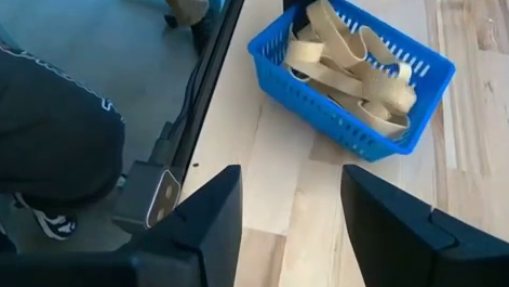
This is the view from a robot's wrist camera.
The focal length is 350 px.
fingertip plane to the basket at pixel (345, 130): 17.8 centimetres
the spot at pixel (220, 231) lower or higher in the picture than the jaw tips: lower
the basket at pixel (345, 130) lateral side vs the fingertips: right
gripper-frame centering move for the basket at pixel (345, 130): right by 5.6 centimetres; down by 5.9 centimetres
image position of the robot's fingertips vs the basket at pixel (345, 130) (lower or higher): lower
